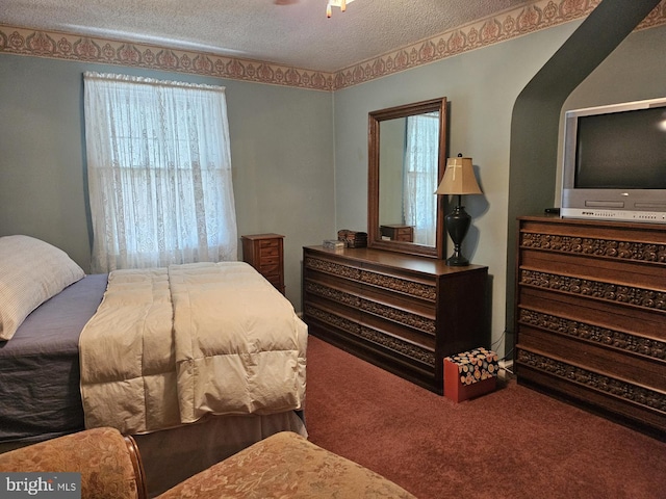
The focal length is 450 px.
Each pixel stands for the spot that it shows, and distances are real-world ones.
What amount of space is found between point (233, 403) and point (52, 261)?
156 centimetres

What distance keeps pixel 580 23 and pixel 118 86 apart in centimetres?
324

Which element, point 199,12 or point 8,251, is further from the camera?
point 199,12

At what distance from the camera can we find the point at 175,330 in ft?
6.53

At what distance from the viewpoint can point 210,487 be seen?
1.35m

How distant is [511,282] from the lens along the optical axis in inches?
123

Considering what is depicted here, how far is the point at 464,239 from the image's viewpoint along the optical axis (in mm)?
3414

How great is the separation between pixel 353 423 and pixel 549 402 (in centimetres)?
123

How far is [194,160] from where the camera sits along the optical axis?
3873mm

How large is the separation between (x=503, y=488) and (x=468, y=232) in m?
1.83

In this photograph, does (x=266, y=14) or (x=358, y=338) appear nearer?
(x=266, y=14)

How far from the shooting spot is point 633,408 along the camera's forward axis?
2424 millimetres

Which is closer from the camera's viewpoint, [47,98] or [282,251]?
[47,98]

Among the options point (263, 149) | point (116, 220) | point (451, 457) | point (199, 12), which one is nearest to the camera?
point (451, 457)

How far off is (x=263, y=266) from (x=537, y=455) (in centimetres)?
259

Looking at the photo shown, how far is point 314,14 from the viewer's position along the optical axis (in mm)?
2965

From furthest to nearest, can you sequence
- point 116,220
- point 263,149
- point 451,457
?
point 263,149 → point 116,220 → point 451,457

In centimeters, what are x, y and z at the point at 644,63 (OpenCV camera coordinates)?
(188, -112, 272)

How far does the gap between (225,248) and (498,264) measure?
232 cm

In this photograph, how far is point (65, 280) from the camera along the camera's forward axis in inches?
108

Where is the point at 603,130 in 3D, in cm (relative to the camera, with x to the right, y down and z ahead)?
(153, -68, 257)

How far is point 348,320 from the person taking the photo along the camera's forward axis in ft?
12.4

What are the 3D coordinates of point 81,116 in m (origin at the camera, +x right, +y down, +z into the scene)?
(-1.93, -1.02, 3.48)
